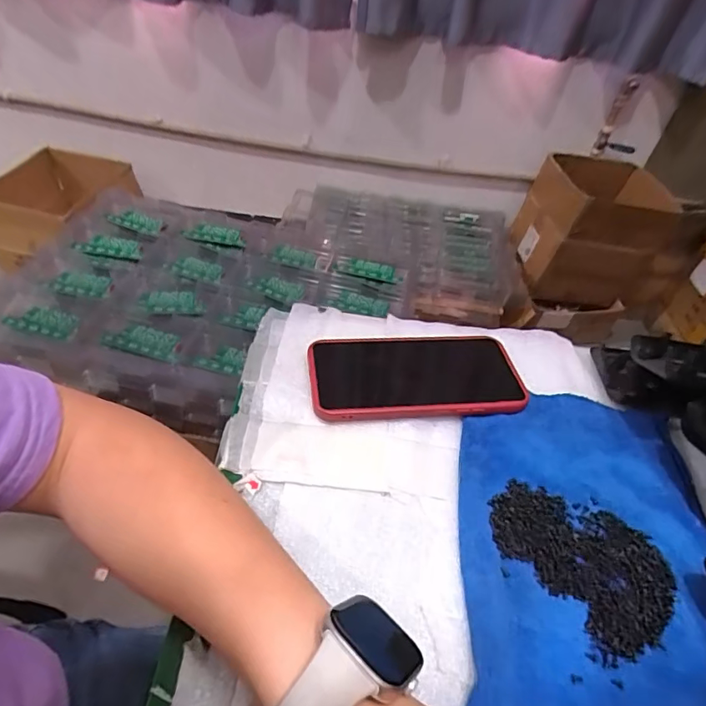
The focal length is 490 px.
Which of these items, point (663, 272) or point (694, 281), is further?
point (663, 272)

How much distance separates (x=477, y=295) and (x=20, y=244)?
128.6 centimetres

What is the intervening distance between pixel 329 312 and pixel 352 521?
0.196 meters

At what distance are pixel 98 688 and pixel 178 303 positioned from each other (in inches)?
22.10

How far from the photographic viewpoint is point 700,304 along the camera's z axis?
1417mm

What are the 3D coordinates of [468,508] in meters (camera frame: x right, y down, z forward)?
(0.074, 0.100, 0.314)

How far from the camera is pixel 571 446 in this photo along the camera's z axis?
0.355 m

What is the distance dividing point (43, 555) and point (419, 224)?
4.252ft

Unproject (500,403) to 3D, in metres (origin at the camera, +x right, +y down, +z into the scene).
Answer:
(0.110, 0.038, 0.365)

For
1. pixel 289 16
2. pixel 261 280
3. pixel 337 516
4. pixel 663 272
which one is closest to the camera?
pixel 337 516

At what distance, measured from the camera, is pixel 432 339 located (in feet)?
1.359

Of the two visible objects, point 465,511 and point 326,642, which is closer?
point 326,642

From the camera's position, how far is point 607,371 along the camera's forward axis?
0.428 metres

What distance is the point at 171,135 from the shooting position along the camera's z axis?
1435mm

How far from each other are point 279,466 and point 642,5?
1.444 m

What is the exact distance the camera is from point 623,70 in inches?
52.31

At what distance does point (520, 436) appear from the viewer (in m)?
0.357

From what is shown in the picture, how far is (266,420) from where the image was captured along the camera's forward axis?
0.355 m

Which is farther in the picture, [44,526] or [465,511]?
[44,526]

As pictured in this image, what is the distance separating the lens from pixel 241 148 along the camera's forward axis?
55.66 inches

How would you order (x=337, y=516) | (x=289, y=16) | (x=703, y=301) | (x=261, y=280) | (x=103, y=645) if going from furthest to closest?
(x=703, y=301), (x=289, y=16), (x=261, y=280), (x=103, y=645), (x=337, y=516)

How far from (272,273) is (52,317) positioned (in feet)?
1.225

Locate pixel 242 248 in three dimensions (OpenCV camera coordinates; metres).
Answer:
(-0.213, -0.201, 0.939)
